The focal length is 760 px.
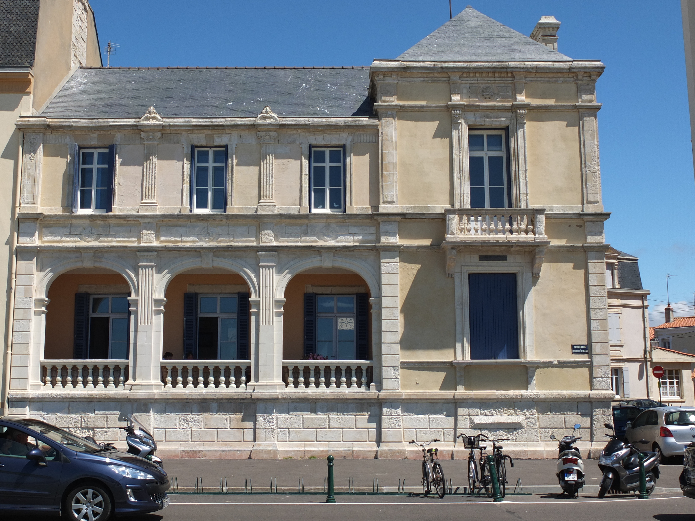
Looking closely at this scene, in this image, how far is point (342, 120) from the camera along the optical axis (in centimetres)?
2010

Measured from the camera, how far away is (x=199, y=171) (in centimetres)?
2030

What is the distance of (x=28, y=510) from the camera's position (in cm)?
1025

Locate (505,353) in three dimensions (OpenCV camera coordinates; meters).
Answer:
(4.05, 2.38, 19.53)

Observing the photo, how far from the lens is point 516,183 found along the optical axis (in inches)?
786

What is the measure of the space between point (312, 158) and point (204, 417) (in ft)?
24.0

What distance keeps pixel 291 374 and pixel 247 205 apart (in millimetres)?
4563

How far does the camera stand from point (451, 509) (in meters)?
12.0

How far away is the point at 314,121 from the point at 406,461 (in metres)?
8.97

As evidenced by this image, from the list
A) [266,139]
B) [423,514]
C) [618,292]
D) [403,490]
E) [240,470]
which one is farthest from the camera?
[618,292]

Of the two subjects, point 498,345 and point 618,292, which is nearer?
point 498,345

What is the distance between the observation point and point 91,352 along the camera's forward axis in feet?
69.5

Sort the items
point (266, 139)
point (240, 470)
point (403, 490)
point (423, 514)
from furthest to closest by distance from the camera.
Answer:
point (266, 139)
point (240, 470)
point (403, 490)
point (423, 514)

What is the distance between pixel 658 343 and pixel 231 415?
148 ft

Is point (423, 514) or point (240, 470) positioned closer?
point (423, 514)

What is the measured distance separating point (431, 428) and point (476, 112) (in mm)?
8337

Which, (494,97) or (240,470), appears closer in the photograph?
(240,470)

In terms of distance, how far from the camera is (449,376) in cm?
1926

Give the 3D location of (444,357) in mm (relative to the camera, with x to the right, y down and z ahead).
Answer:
(2475, 2473, 19384)

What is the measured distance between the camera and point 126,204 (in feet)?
65.3

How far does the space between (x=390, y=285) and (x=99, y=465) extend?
10.3m

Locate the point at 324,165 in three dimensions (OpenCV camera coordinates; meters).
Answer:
(-0.62, -2.55, 20.34)

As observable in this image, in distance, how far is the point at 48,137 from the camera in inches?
791
